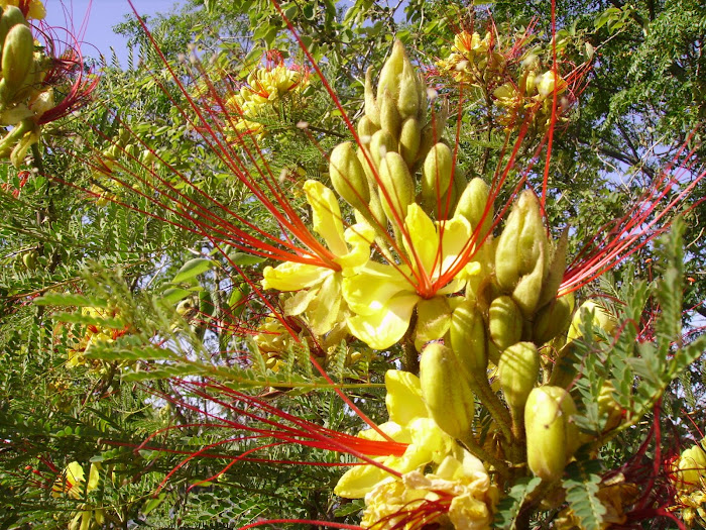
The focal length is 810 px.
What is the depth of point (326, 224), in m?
0.220
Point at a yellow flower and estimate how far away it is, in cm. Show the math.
Pixel: (319, 277)
Edges: (309, 323), (333, 192)
Size in pixels = sqrt((333 - 309)^2 + (323 - 192)^2) = 133 px
True size: about 3.6 cm
Depth = focal length * true size / size in pixels = 810 * 3.6 / 133 = 21.9 cm
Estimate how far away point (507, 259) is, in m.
0.182
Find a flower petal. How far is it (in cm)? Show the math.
Pixel: (326, 216)
Edges: (312, 180), (341, 254)
Size in pixels = sqrt((341 - 312)^2 + (254 - 180)^2) = 79 px
True size: about 2.2 cm
Depth = focal length * true size / size in pixels = 810 * 2.2 / 79 = 22.6 cm
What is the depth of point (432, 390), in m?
0.177
